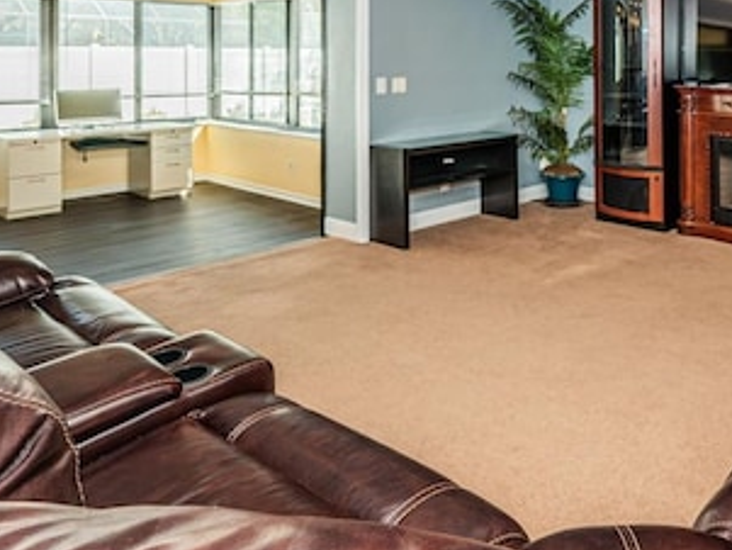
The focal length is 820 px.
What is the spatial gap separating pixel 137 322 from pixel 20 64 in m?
6.93

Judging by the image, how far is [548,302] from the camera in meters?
4.69

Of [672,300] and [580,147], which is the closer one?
[672,300]

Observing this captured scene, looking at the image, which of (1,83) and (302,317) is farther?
(1,83)

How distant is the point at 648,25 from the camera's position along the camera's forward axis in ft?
20.6

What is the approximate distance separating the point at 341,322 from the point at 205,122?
6.03 metres

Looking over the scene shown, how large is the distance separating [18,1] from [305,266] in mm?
4859

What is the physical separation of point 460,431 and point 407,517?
170 centimetres

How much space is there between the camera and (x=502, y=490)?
107 inches

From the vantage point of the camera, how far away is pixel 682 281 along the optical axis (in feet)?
16.4

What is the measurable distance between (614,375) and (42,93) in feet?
23.9

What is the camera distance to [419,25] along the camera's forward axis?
6.62m

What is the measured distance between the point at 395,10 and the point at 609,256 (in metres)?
2.57

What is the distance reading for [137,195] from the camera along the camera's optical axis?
918cm

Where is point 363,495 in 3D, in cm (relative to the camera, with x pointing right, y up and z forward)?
(0, -42, 160)

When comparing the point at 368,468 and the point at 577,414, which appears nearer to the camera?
the point at 368,468

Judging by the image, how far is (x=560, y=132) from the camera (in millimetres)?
7372

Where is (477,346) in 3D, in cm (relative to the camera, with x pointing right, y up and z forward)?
(57, -36, 407)

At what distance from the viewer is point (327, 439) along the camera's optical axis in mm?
1826

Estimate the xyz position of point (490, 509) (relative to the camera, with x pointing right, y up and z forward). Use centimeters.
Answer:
(23, -43, 151)

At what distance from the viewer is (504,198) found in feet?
23.3

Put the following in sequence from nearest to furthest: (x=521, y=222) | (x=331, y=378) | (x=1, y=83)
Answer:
(x=331, y=378) < (x=521, y=222) < (x=1, y=83)

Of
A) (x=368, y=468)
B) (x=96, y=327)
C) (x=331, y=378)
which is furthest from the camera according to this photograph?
(x=331, y=378)
